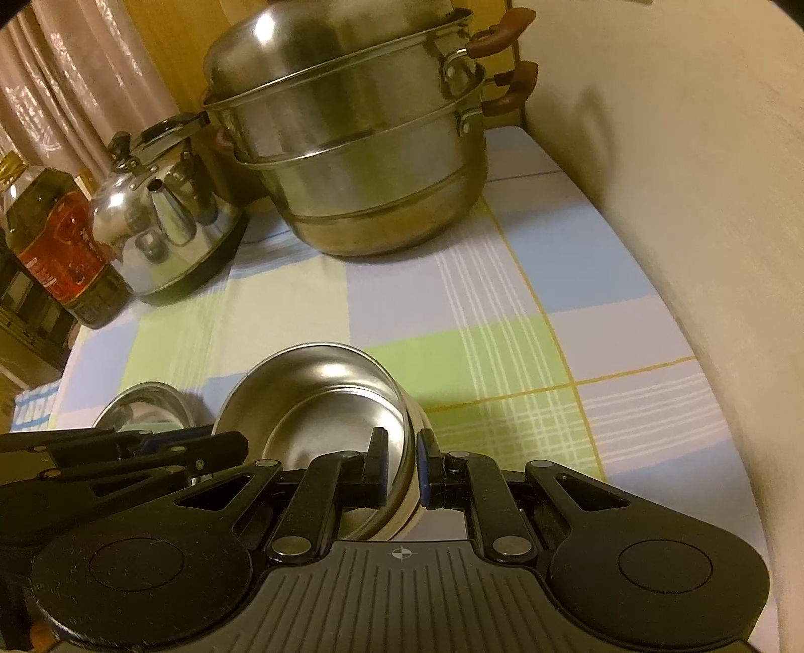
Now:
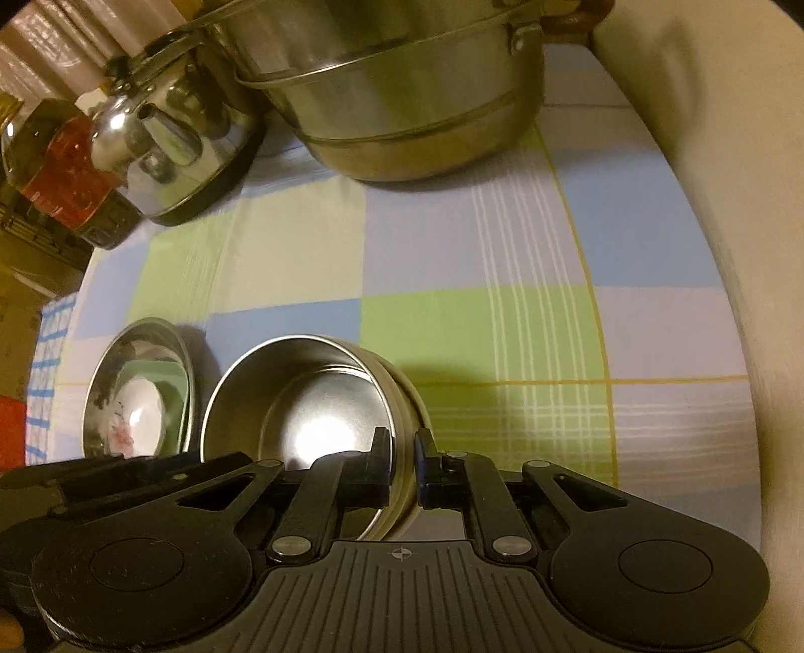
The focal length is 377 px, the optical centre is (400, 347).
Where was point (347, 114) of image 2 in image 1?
[332, 193]
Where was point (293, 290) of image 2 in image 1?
hidden
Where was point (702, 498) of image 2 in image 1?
[682, 462]
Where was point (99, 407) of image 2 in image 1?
hidden
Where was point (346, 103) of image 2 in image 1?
[331, 184]
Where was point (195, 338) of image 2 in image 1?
[192, 402]
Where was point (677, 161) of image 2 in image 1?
[604, 207]
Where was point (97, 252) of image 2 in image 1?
[83, 332]
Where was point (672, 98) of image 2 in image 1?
[593, 153]
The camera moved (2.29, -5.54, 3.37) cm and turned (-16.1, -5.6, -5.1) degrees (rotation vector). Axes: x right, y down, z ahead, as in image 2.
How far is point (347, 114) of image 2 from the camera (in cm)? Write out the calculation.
Same point in image 1: (332, 193)
Lens distortion: too large to triangulate
Depth ≈ 24.1 cm
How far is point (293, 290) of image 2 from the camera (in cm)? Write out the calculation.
Same point in image 1: hidden, so can't triangulate
Depth ≈ 32.5 cm
